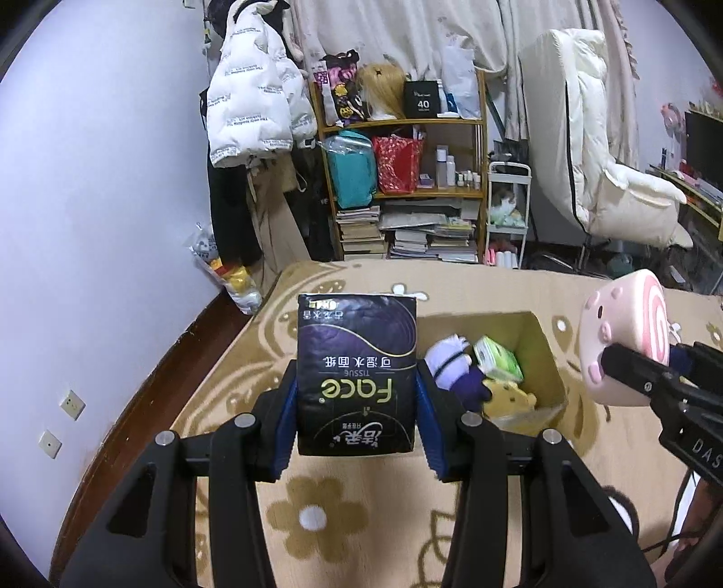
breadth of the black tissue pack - 4 centimeters
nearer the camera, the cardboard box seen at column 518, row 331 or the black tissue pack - the black tissue pack
